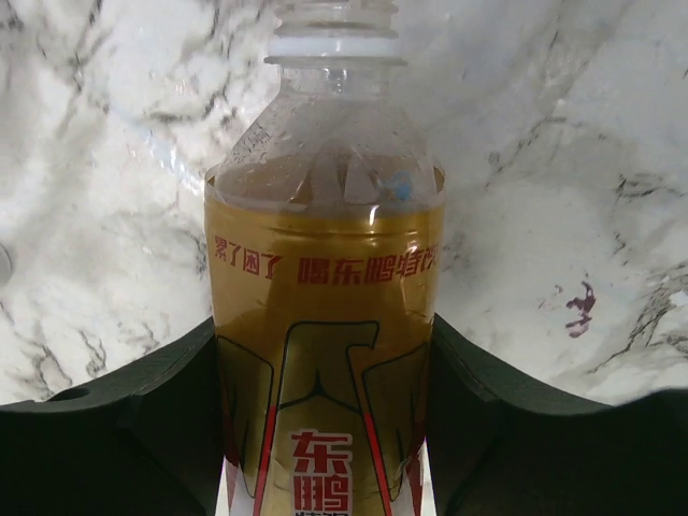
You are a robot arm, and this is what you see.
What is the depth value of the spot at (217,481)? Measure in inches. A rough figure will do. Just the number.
5

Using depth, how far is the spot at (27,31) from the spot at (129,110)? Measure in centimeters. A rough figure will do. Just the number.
3

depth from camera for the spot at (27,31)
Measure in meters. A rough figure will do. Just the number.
0.13

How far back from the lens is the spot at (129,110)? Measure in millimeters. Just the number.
136

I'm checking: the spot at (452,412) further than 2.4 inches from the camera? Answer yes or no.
yes

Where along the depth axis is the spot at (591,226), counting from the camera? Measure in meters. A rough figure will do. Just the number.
0.14

